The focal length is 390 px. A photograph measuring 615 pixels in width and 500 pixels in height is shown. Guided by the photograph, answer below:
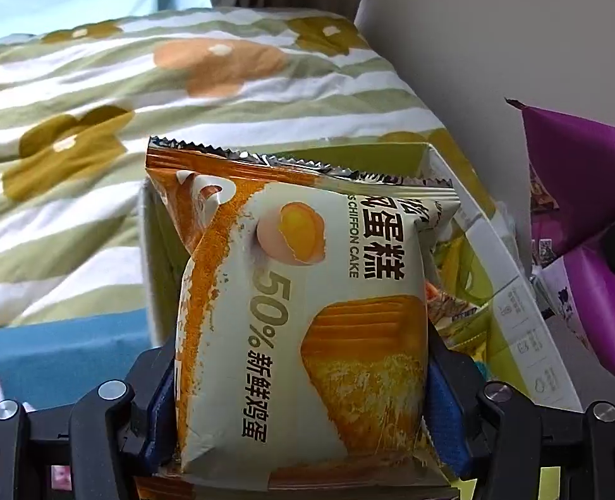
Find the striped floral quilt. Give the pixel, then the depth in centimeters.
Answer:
[54,134], 66.3 centimeters

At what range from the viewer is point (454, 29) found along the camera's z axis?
85.5 cm

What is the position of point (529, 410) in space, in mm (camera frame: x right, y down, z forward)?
(48, 36, 70)

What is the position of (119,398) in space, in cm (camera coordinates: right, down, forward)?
(-4.1, 3.3, 7.4)

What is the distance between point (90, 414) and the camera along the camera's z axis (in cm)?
6.8

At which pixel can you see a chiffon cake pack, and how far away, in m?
(307, 330), 0.086 m

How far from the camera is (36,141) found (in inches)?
25.47

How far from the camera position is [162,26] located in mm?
933

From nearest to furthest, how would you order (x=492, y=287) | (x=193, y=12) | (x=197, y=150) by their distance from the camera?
(x=197, y=150)
(x=492, y=287)
(x=193, y=12)

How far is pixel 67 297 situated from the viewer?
1.649 feet

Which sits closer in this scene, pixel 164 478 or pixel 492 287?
pixel 164 478

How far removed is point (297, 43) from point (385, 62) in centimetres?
25.7

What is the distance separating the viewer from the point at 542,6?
0.585 meters

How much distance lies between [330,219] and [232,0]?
1.239 meters

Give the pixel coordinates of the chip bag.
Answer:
(605, 233)

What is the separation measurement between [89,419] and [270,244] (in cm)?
5.8

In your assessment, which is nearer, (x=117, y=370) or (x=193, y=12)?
(x=117, y=370)

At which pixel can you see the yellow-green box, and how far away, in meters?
(528, 311), 0.272 meters

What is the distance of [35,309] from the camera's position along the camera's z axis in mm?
480

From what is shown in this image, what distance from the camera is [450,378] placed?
85mm

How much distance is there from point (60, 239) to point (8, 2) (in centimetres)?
96.5
